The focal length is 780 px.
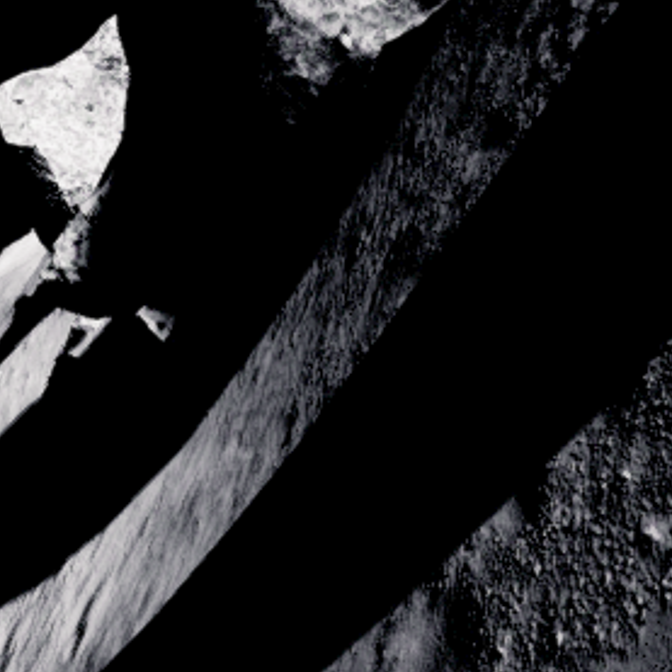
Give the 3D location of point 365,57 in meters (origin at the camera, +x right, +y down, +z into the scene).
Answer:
(0.59, -5.10, 14.74)

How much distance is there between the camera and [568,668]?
4263 mm

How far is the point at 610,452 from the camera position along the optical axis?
16.6ft

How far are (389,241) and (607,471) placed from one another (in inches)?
329

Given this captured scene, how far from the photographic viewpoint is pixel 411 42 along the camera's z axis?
14.9 m

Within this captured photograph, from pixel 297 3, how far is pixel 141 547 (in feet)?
37.4

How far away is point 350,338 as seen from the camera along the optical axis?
12203 mm

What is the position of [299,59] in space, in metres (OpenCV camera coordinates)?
(-0.63, -5.12, 15.01)

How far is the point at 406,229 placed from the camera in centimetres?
1240

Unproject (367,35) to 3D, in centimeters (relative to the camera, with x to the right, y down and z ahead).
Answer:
(63, -545, 1463)

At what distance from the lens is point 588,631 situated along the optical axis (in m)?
4.28

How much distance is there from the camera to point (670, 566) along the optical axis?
3985mm

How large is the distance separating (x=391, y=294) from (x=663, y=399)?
680 centimetres

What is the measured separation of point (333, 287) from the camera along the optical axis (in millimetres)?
14702

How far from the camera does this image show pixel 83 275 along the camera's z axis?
737 inches

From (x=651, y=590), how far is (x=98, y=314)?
17.5m
